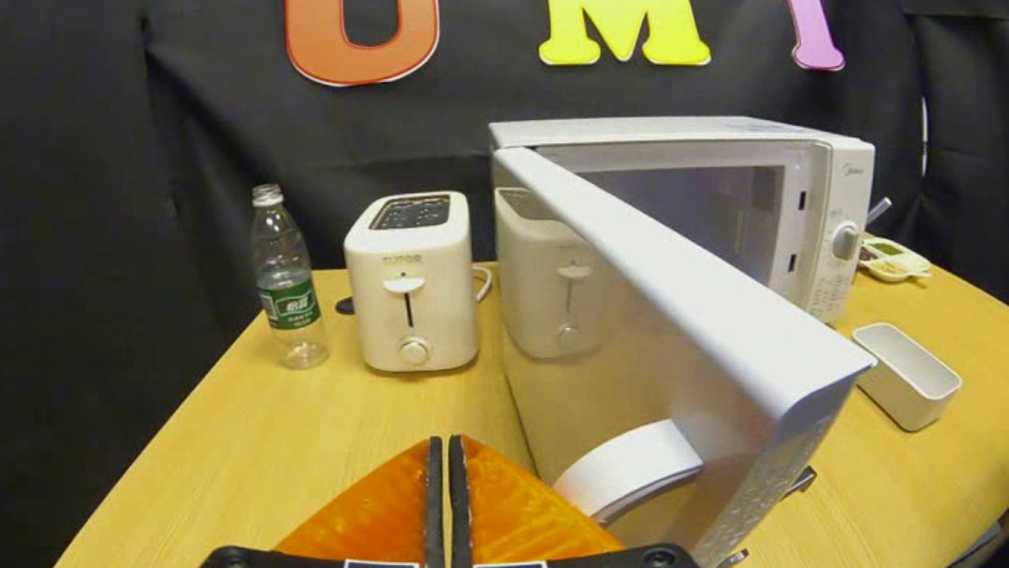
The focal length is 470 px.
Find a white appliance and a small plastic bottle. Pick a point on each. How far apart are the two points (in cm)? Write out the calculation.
White appliance: at (406, 242), depth ≈ 41.2 cm
Small plastic bottle: at (281, 264), depth ≈ 42.6 cm
Offset in the image plane ≈ 12.6 cm
Depth offset = 42.6 − 41.2 = 1.4 cm
Straight-line distance = √(offset in the image plane² + depth offset²) = √(12.6² + 1.4²) = 12.7 cm
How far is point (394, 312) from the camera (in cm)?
42.6
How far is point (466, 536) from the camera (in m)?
0.082
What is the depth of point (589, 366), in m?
0.181
